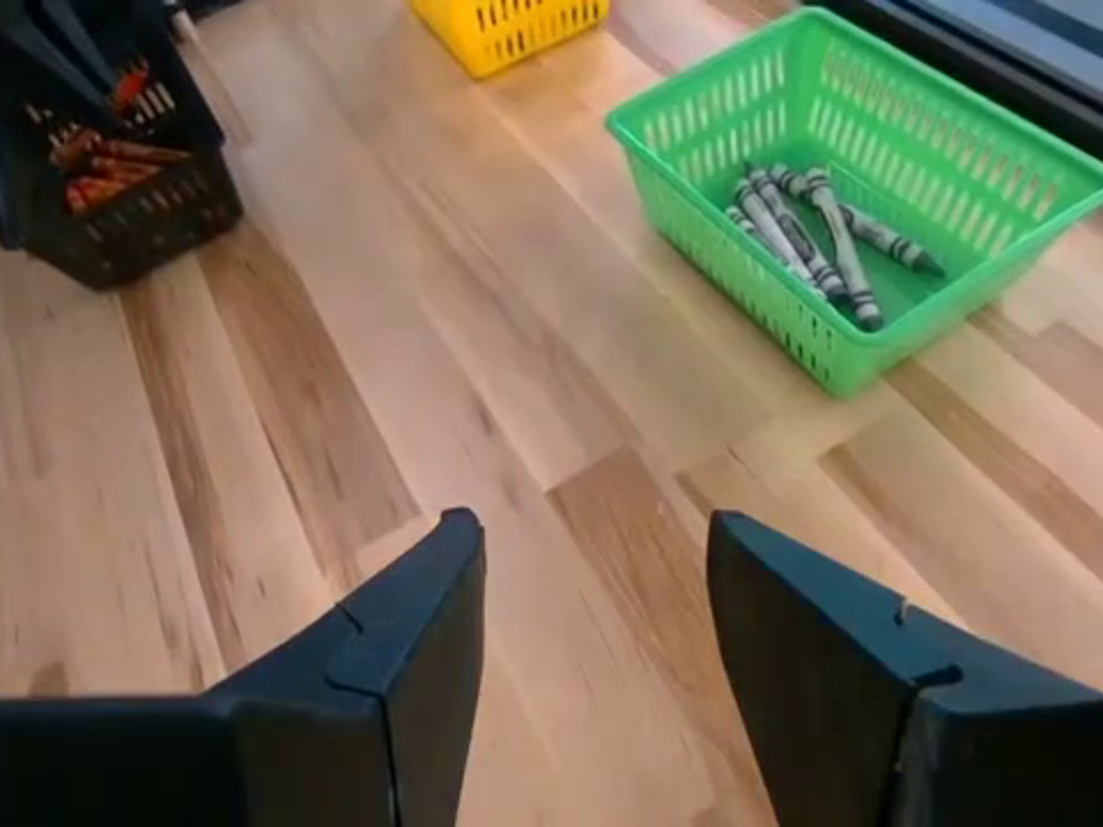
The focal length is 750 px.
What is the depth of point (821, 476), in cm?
26.9
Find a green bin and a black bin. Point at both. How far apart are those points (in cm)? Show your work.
Green bin: pixel (812, 99), depth ≈ 34.0 cm
Black bin: pixel (106, 244), depth ≈ 36.3 cm
Gap in the image plane ≈ 34.3 cm
Depth gap = 36.3 - 34.0 = 2.3 cm
Distance = sqrt(gap in the image plane^2 + depth gap^2) = sqrt(34.3^2 + 2.3^2) = 34.4 cm
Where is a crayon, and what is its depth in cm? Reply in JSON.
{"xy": [791, 230], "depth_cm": 31.8}
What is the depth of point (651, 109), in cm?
31.1
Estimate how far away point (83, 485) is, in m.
0.324
